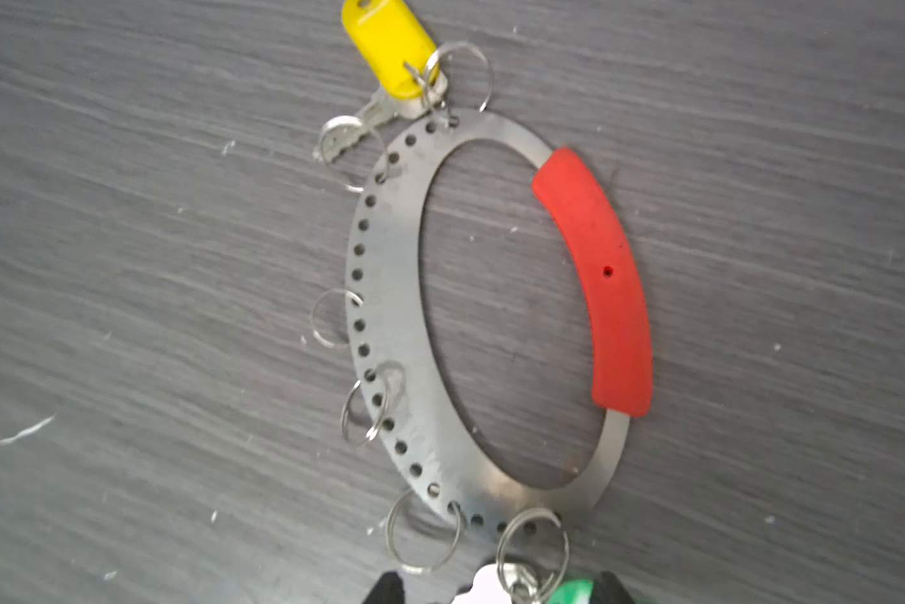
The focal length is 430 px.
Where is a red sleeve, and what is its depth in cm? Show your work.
Location: (604, 292)
Edge pixels: (561, 148), (638, 416)
Apparent size = √((638 - 561)² + (416 - 148)²) = 279 px
Real size ≈ 8.3 cm
Distance = focal length × real size / apparent size = 430 × 8.3 / 279 = 12.8 cm
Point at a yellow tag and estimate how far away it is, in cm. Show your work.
Location: (387, 41)
Edge pixels: (364, 58), (419, 22)
Apparent size = √((419 - 364)² + (58 - 22)²) = 66 px
Real size ≈ 2.3 cm
Distance = focal length × real size / apparent size = 430 × 2.3 / 66 = 15.0 cm
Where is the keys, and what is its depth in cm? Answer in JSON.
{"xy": [371, 120], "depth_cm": 15.4}
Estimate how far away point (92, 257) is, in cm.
16.4
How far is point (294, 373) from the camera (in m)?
0.148
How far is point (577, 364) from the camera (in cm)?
13.6
